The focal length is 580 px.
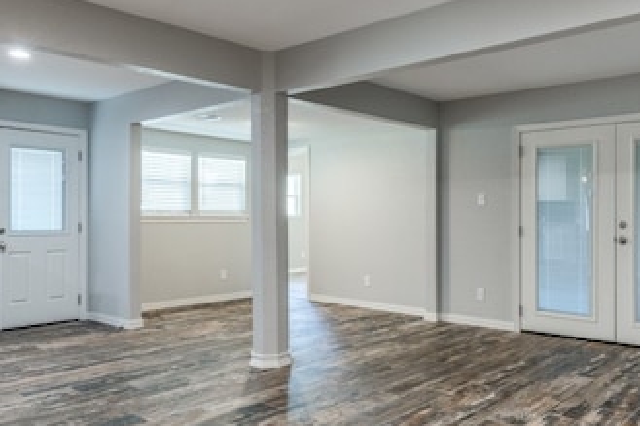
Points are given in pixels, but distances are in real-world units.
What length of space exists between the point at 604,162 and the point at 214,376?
12.5 ft

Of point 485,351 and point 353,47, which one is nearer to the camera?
point 353,47

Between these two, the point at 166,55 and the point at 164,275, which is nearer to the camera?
the point at 166,55

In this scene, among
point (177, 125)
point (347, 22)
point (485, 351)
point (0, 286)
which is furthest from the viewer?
point (177, 125)

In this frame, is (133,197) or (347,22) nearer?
(347,22)

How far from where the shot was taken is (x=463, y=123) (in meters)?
6.13

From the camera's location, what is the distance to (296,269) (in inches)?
468

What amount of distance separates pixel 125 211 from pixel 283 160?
248 cm

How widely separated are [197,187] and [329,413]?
5.03 meters

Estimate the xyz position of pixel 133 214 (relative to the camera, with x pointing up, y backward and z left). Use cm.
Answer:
(-3, -618, 193)

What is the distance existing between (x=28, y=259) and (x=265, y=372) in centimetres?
336

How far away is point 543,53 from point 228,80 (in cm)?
235

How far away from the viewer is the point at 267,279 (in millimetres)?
4452

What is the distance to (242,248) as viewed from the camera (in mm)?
8242

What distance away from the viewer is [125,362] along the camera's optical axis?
185 inches

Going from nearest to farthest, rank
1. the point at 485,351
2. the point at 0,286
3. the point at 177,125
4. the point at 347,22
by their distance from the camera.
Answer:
the point at 347,22, the point at 485,351, the point at 0,286, the point at 177,125

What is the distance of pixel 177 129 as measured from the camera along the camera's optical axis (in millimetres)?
7398

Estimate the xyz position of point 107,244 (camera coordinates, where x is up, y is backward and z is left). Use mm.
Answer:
(-343, -6439, 2285)

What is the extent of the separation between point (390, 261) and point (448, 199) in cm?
122

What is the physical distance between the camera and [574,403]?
345cm

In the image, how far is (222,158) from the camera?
8.21 meters

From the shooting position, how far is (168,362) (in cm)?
465

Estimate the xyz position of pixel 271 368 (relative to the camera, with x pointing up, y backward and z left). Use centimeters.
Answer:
(-118, -440, 36)
